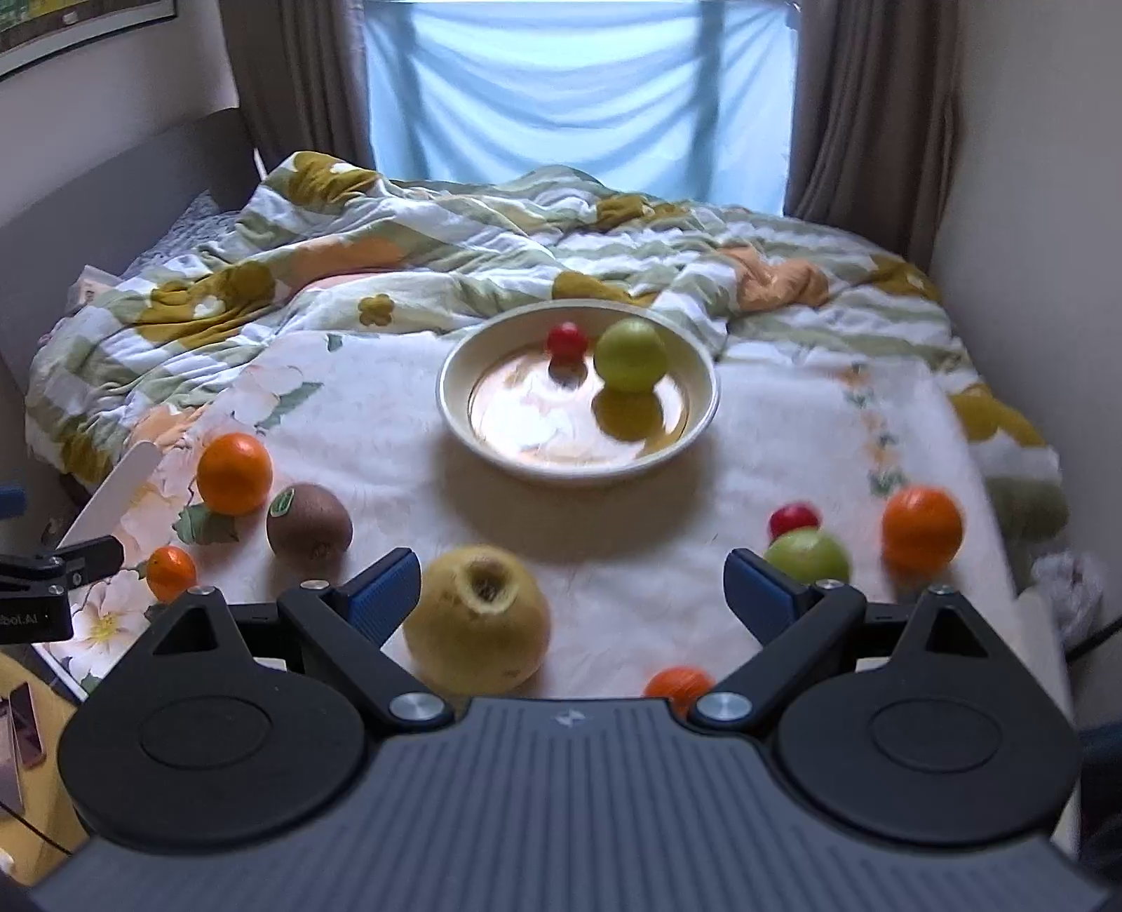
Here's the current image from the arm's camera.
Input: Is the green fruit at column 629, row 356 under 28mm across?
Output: No
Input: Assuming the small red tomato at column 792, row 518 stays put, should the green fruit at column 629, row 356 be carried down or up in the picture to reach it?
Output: Down
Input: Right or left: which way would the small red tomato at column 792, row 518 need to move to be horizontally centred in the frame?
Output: Left
